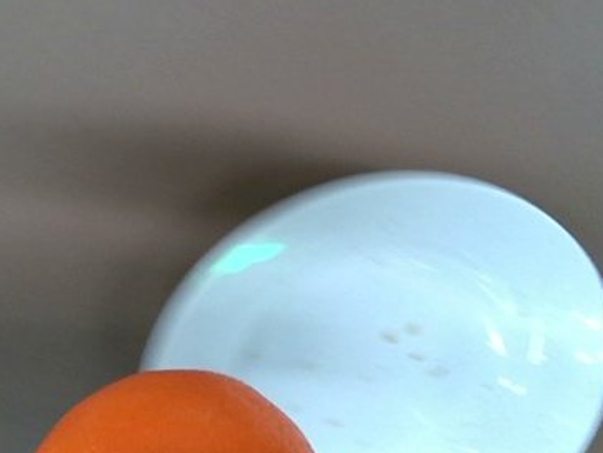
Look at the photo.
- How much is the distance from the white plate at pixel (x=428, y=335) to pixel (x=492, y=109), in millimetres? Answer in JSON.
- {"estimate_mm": 113}
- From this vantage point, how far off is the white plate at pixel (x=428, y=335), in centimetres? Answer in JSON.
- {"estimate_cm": 33.3}
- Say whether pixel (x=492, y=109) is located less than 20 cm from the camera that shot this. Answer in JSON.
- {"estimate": false}
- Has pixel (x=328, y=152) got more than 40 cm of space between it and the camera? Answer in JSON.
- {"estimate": false}
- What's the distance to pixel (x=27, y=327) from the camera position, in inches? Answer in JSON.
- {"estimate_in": 11.4}
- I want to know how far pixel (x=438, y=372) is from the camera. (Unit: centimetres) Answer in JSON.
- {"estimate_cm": 34.0}
